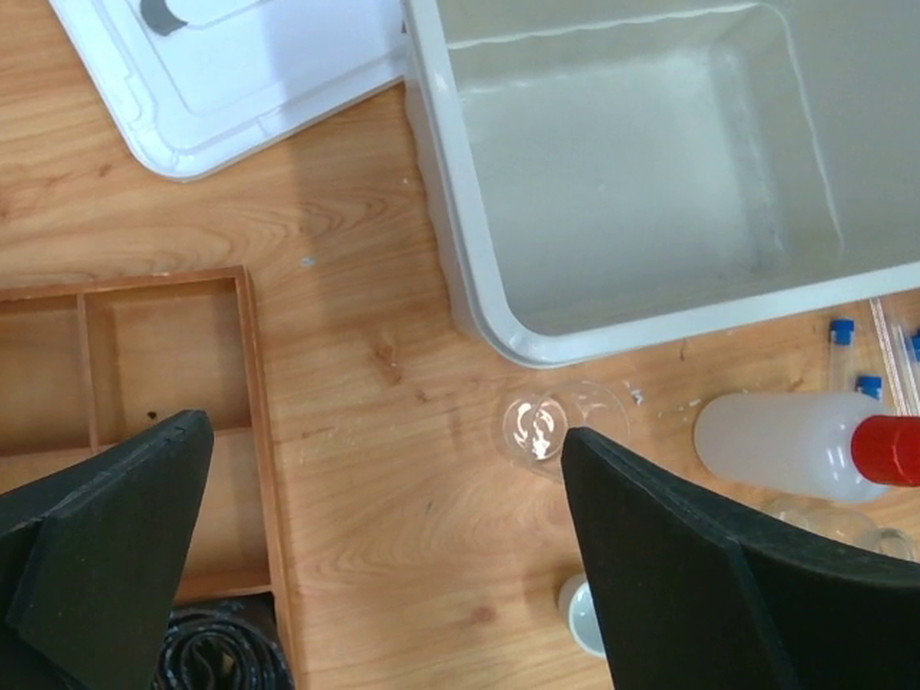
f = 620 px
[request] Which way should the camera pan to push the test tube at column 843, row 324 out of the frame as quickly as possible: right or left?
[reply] Left.
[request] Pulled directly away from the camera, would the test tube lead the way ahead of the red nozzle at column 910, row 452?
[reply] Yes.
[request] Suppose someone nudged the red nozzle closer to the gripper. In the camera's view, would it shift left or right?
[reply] Left.
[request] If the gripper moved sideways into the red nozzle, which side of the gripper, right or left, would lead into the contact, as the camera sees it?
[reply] Right.
